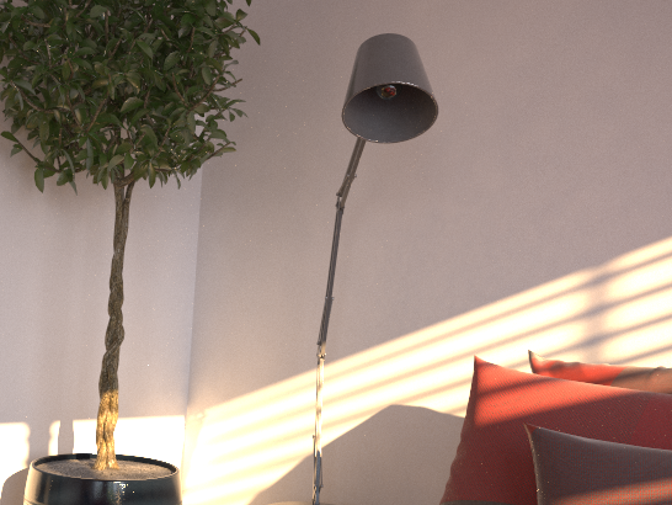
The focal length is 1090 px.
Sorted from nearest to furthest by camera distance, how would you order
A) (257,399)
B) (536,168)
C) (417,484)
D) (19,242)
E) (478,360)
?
(478,360) < (536,168) < (417,484) < (19,242) < (257,399)

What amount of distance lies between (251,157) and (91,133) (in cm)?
80

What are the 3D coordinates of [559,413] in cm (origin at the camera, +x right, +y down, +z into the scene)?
(40, 29, 196)

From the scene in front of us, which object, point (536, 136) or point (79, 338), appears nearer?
point (536, 136)

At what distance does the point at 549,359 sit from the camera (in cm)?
248

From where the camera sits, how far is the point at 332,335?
316cm

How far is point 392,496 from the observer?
2.96 meters

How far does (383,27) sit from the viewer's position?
311cm

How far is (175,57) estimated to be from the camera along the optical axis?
9.21ft

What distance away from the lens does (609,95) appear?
8.53 ft

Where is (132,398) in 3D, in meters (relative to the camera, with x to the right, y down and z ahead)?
(-0.66, 0.47, 3.46)

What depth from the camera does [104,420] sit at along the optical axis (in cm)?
296

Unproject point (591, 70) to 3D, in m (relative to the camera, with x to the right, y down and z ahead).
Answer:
(0.59, -0.42, 2.64)

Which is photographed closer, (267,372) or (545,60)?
(545,60)

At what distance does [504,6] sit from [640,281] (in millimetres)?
796

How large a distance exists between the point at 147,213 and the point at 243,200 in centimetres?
31

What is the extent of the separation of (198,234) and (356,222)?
28.1 inches

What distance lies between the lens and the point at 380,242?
3061mm

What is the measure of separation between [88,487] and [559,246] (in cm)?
133

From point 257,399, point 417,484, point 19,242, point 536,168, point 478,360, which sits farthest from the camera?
point 257,399

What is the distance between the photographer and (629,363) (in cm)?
250

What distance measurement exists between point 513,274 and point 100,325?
1340mm
